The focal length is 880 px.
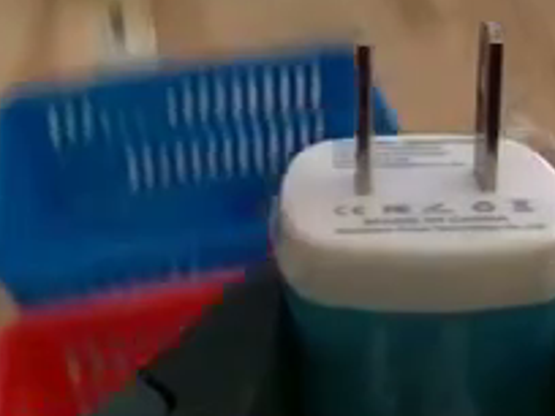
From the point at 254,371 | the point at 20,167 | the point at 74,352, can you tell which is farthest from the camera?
the point at 20,167

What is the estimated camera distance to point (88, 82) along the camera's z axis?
0.37 metres

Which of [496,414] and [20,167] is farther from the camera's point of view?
[20,167]

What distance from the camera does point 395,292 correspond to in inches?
3.33

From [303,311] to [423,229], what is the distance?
1.5 cm

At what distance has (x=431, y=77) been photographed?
459 millimetres

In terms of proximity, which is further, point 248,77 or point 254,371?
point 248,77

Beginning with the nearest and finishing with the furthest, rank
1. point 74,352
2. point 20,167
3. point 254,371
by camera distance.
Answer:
point 254,371 < point 74,352 < point 20,167

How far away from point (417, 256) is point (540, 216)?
0.01 m

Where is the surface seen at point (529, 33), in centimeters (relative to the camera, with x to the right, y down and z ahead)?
(14.2, -9.8, 48.5)

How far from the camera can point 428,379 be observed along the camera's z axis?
88 mm

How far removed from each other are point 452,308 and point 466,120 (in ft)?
1.17

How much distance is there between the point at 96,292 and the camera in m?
0.30

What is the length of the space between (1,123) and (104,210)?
6.3cm

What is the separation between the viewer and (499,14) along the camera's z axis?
0.50m

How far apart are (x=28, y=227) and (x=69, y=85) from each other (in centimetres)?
6.2

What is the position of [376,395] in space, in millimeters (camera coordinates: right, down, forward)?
(10, 19, 90)

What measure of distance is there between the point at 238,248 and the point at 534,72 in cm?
23.6

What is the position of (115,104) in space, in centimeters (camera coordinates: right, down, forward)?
(-6.7, -4.4, 37.6)

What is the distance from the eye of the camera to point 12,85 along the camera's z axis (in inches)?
18.86

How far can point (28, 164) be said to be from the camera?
36.6 cm

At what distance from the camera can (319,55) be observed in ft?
1.22
